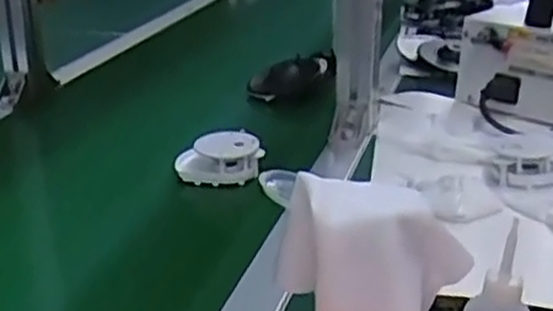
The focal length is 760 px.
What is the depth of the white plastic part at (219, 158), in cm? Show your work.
Edges: (174, 160), (264, 155)
Actual size ≈ 8.8 cm
Size in the image = √((264 − 174)² + (160 − 155)²) = 90 px
Depth = focal length × actual size ÷ size in the image = 760 × 8.8 ÷ 90 = 74.3 cm
